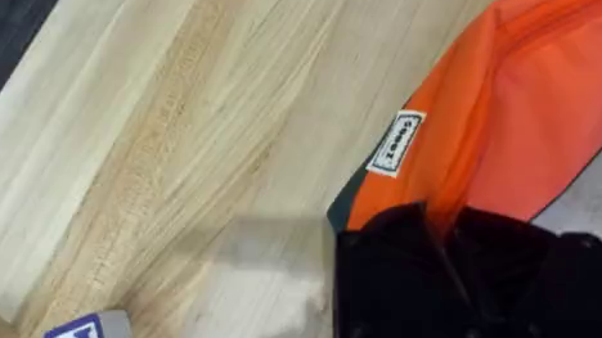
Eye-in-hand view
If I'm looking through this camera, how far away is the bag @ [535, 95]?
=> Estimated at 8.2 inches.
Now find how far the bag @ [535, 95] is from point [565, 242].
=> Around 4.1 inches.
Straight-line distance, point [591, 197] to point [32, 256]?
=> That's roughly 12.9 inches.
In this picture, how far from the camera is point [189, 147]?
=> Around 11.5 inches.
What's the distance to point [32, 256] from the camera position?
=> 11.2 inches.
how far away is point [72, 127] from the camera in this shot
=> That's 11.9 inches.
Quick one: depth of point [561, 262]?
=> Roughly 4.6 inches from the viewpoint.
